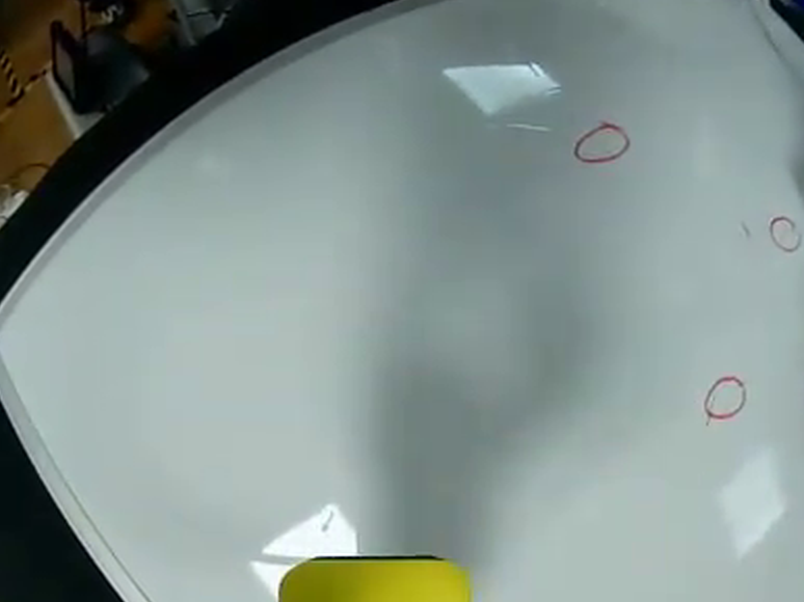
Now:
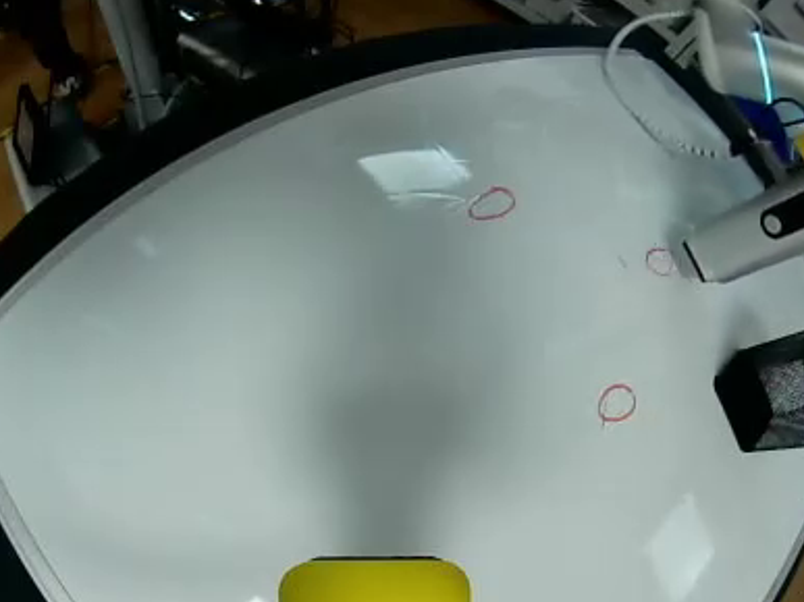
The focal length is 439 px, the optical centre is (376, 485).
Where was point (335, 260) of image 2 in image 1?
[417, 199]
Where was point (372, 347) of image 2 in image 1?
[459, 307]
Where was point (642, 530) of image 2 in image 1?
[725, 538]
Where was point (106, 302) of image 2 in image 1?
[151, 248]
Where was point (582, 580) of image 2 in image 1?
[655, 583]
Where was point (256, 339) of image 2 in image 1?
[322, 291]
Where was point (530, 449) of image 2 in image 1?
[626, 439]
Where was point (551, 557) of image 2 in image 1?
[628, 557]
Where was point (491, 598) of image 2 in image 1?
[558, 593]
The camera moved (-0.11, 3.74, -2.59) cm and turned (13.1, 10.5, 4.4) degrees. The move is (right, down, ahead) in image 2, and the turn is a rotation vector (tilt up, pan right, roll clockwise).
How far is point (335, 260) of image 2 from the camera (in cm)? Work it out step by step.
Match in image 1: (417, 199)
Lens distortion: too large to triangulate
Depth ≈ 23.3 cm
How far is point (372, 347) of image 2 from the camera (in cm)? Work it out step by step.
Match in image 1: (459, 307)
Lens distortion: too large to triangulate
Depth ≈ 23.5 cm
